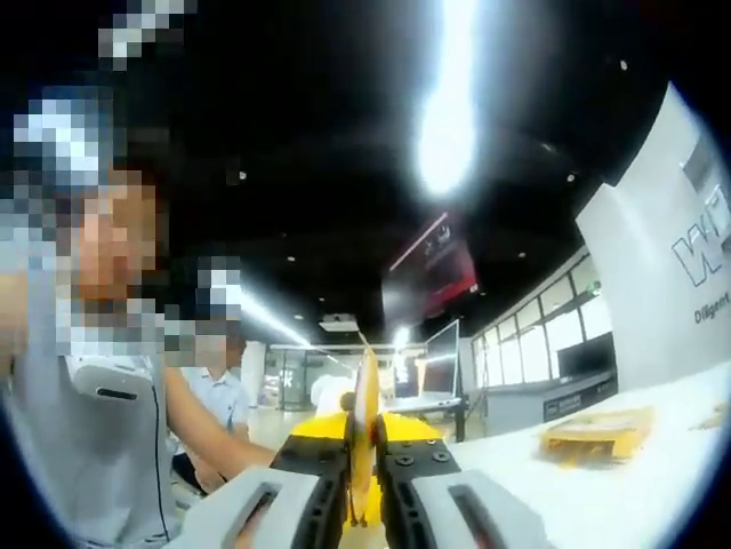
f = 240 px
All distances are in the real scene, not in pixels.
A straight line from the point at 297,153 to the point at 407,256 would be 1.59 metres long.
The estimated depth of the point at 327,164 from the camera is 2.00 metres.
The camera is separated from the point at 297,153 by 1.87 metres.
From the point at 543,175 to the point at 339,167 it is 2.30 metres.
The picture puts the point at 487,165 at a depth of 2.01 metres.
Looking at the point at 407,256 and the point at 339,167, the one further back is the point at 339,167.
